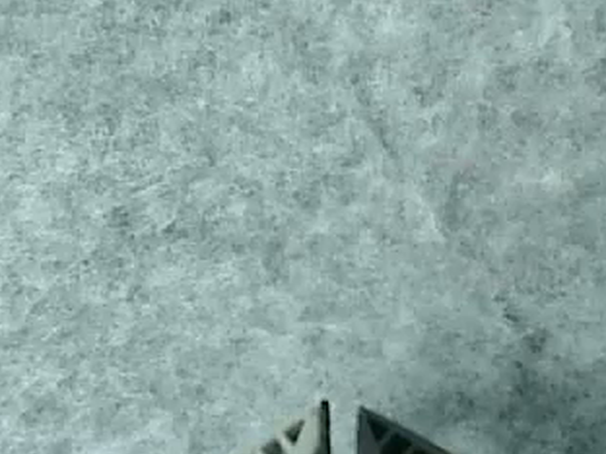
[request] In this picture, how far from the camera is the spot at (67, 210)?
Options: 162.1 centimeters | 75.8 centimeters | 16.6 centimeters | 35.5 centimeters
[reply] 16.6 centimeters
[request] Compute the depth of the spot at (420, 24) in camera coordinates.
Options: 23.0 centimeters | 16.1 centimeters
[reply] 16.1 centimeters
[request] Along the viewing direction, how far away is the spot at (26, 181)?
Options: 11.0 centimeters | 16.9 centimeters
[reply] 16.9 centimeters
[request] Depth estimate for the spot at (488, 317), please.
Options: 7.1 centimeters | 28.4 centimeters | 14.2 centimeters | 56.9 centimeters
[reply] 14.2 centimeters
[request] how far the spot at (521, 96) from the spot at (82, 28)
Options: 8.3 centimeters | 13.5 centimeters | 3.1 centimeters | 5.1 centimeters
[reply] 8.3 centimeters
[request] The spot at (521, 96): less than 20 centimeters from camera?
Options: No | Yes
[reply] Yes
